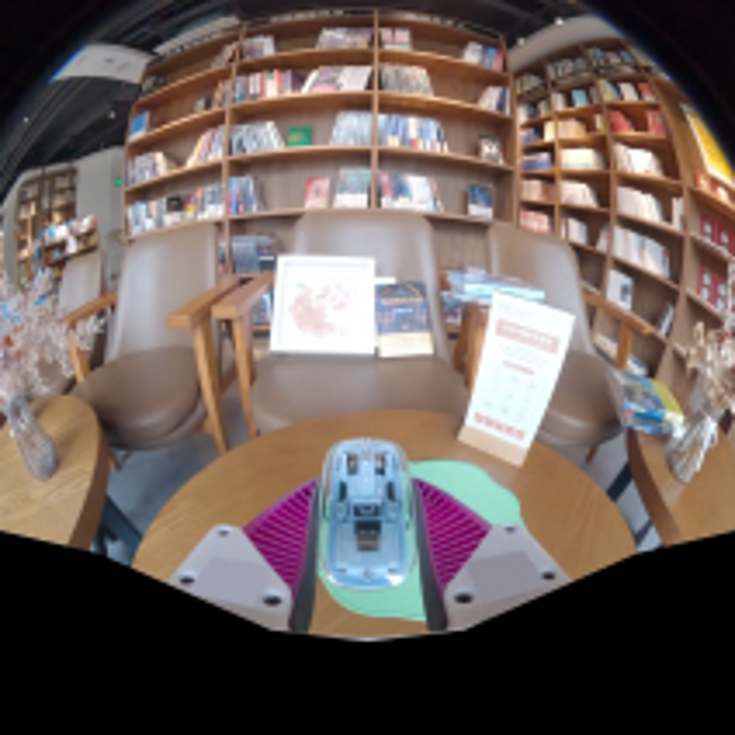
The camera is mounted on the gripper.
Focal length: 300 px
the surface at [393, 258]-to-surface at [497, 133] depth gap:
55cm.
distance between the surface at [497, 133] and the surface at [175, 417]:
235cm.
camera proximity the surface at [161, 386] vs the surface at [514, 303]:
The surface at [514, 303].
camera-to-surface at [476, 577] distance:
7cm.
